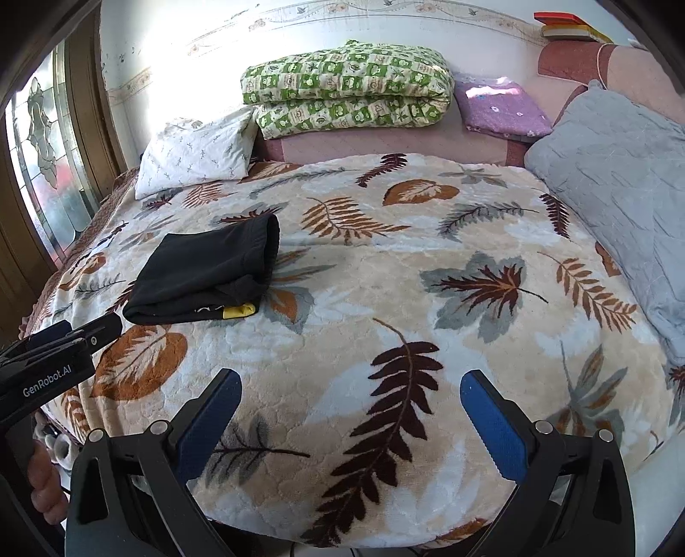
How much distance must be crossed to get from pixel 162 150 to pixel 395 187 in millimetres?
671

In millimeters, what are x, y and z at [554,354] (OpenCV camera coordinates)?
(194, 56, 190)

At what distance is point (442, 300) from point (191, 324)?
0.271 m

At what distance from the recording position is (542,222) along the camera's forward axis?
0.368 m

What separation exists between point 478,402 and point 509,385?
0.398ft

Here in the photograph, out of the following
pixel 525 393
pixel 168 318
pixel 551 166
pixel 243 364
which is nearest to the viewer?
pixel 525 393

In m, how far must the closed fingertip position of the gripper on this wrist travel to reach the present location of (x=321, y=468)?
0.094

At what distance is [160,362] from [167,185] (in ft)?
1.928

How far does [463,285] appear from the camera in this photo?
273mm

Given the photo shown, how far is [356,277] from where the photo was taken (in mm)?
298

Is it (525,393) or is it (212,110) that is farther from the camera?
(212,110)

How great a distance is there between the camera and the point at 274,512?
13.5 cm

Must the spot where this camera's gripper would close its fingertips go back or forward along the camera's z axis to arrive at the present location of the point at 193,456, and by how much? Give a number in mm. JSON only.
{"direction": "back", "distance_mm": 67}

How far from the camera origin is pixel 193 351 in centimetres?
22.7

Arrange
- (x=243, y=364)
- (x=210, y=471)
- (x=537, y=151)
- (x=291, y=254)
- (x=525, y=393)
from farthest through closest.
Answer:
(x=537, y=151) → (x=291, y=254) → (x=243, y=364) → (x=525, y=393) → (x=210, y=471)

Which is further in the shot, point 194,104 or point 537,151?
point 194,104

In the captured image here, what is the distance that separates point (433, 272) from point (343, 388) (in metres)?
0.172

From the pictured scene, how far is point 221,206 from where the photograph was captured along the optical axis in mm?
483

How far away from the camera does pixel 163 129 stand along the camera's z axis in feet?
1.875

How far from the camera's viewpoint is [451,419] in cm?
17.3

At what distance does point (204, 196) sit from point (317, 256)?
1.392 feet

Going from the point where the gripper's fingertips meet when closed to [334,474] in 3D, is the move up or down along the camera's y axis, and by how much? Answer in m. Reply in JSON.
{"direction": "down", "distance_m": 0.090}

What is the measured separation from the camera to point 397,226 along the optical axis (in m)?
0.373

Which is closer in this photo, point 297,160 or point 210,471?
point 210,471

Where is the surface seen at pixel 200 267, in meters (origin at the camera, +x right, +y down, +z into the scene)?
(-0.169, -0.031, 0.262)

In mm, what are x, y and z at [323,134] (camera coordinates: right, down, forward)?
(-68, -418, 593)

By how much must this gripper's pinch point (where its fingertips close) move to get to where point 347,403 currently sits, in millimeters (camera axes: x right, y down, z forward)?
(-3, 46, 61)
